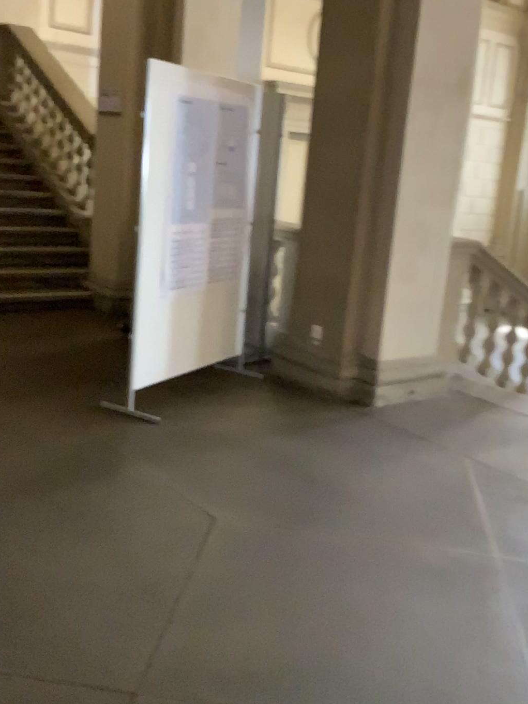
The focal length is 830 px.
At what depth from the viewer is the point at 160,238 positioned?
4602 mm

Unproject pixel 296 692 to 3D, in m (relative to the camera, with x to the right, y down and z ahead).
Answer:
(0.09, 0.97, 2.42)

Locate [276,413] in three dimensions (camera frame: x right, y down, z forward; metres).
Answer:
(0.08, 0.36, 5.02)

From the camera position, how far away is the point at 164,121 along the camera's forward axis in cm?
449

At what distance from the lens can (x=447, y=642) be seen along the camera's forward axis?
8.95 ft

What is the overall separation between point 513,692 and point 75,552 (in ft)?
5.18

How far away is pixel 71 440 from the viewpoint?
13.9 ft

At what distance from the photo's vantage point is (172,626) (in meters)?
2.70

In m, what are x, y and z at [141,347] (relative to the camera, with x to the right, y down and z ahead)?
(-0.70, -0.03, 4.76)

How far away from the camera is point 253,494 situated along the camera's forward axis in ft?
12.4

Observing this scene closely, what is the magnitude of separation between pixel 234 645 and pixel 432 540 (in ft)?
3.74

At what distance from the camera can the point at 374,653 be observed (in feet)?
8.65

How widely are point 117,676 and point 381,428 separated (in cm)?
270

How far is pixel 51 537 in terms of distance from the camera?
321 cm

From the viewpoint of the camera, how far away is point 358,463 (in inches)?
168
